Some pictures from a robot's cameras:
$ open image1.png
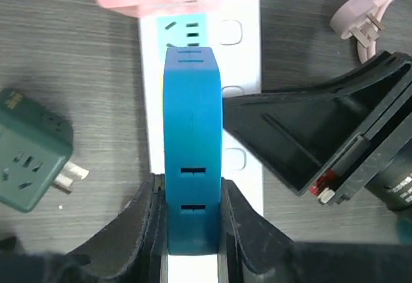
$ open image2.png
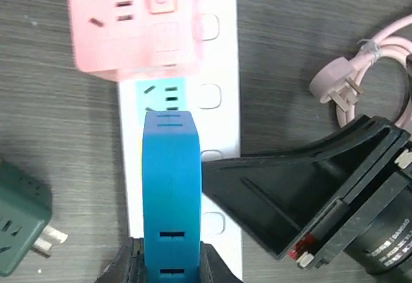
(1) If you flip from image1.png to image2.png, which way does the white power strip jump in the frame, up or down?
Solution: down
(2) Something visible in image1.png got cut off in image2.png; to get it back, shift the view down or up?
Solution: down
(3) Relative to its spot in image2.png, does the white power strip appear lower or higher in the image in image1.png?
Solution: higher
